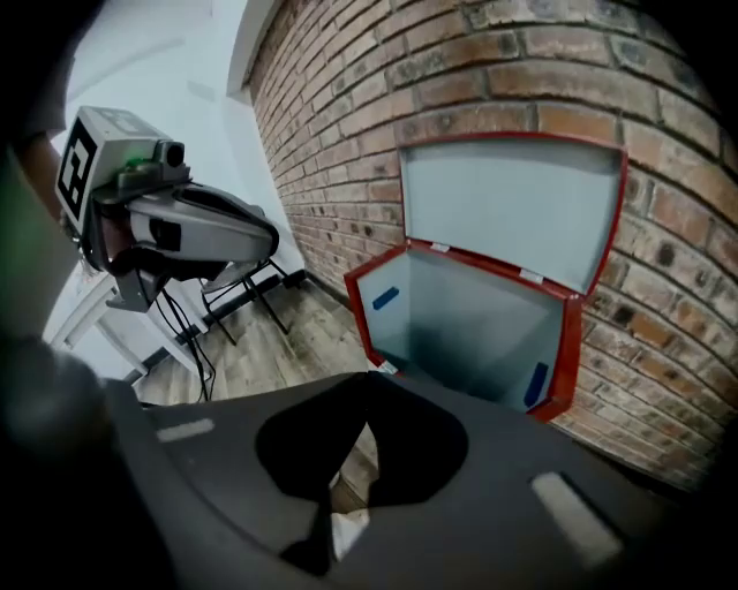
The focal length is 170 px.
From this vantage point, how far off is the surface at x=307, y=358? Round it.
77 cm
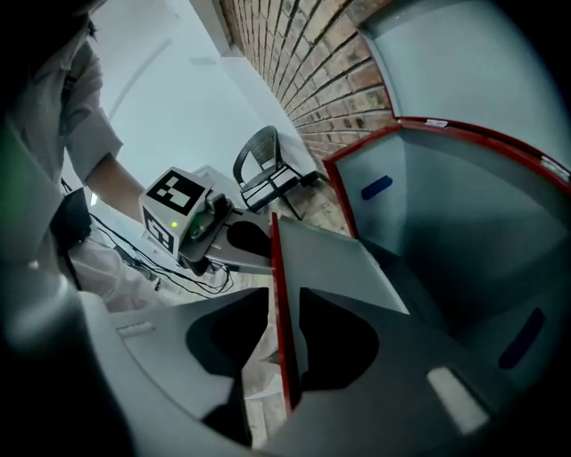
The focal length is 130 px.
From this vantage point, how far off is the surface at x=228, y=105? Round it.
86 cm
